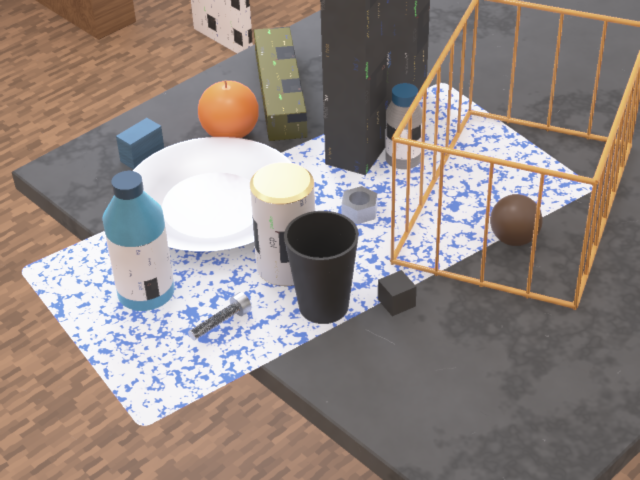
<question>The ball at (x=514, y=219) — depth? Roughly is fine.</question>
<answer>4 ft</answer>
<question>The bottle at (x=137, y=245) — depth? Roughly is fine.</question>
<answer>4 ft</answer>
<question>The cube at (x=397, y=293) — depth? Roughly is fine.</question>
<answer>4 ft</answer>
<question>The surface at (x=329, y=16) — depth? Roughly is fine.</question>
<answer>4 ft</answer>
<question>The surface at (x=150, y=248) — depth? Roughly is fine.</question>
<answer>4 ft</answer>
